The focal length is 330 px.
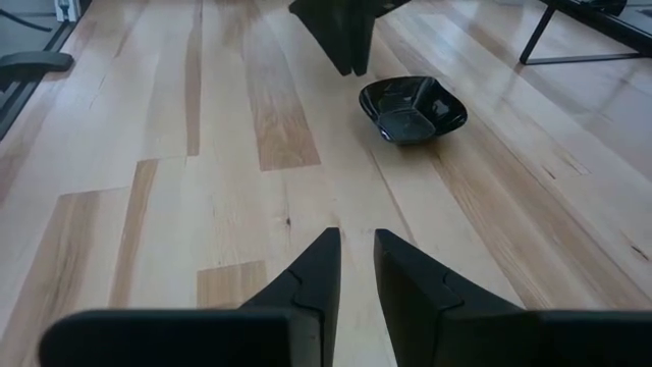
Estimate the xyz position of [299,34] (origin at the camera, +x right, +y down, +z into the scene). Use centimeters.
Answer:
(-3.5, -19.0, 41.5)

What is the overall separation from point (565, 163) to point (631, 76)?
0.805 feet

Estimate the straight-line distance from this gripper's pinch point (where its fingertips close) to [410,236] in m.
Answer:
0.11

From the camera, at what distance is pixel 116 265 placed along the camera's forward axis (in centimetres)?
18.6

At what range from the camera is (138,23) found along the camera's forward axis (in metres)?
0.41

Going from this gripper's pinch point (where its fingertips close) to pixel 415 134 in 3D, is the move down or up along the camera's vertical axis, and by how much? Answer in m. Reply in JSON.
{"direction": "up", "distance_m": 0.059}

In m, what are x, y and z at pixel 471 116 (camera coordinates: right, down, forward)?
(0.139, -0.066, 0.316)

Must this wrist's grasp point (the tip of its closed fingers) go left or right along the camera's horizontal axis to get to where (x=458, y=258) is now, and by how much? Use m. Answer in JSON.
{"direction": "right", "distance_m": 0.071}

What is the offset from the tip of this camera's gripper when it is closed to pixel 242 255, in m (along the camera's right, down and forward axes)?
(-0.060, 0.023, 0.087)

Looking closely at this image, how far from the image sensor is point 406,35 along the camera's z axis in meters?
0.44

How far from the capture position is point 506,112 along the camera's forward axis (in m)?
0.33

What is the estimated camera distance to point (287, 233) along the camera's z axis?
208 millimetres

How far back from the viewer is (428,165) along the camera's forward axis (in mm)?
261

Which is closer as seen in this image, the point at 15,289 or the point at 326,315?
the point at 326,315

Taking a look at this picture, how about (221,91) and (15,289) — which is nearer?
(15,289)

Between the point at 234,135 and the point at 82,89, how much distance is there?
0.16 metres

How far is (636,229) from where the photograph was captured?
22.9 centimetres

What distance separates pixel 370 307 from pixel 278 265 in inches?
2.25

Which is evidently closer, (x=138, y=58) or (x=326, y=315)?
(x=326, y=315)

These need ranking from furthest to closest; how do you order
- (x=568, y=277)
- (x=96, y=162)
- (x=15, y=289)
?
1. (x=96, y=162)
2. (x=568, y=277)
3. (x=15, y=289)

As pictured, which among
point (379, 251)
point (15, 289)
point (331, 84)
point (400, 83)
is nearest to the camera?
point (379, 251)

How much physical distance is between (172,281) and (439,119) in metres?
0.23

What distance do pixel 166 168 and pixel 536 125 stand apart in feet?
1.07

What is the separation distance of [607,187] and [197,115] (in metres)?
0.34

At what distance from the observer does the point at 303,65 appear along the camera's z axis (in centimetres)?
35.9

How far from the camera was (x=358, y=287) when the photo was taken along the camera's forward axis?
186 mm

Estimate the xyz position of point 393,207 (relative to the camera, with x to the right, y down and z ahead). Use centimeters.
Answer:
(4.6, 1.5, 22.9)
